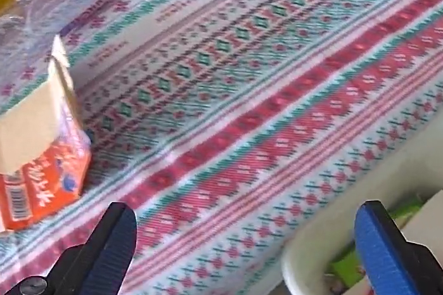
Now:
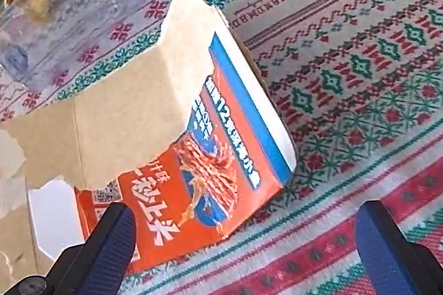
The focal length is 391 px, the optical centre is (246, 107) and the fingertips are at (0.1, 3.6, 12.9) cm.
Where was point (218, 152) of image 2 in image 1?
[73, 146]
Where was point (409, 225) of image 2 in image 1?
[183, 183]
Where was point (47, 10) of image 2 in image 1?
out of view
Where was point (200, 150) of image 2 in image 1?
[66, 145]
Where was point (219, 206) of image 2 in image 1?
[74, 178]
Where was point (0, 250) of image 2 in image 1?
out of view
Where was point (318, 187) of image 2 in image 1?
[129, 162]
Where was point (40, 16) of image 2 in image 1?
out of view
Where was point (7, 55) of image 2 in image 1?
out of view
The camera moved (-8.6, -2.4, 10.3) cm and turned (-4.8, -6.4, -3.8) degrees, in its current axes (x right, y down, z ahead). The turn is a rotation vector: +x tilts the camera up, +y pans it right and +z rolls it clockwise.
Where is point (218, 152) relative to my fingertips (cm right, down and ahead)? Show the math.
In image 1: (73, 146)
Lens distortion: too large to triangulate
Estimated depth ≈ 16.9 cm
Right of the camera = (x - centre x) · depth / focal length = (218 - 246) · 16.9 / 391 = -1.2 cm
Down from the camera = (y - centre y) · depth / focal length = (152 - 107) · 16.9 / 391 = 1.9 cm
Offset = (right, down, depth) - fingertips = (-1.2, 1.9, 16.9) - (0.1, 3.6, 12.9) = (-1.3, -1.7, 4.0) cm
Would the fingertips close on that exact spot? no
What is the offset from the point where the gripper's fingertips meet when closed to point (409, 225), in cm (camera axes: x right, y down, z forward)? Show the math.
In image 1: (183, 183)
Lens distortion: too large to triangulate
Estimated depth ≈ 15.1 cm
Right of the camera ≈ 6.9 cm
Down from the camera ≈ 5.1 cm
Offset = (right, down, depth) - fingertips = (6.9, 5.1, 15.1) - (0.1, 3.6, 12.9) = (6.8, 1.5, 2.2) cm
Would the fingertips close on that exact spot? no
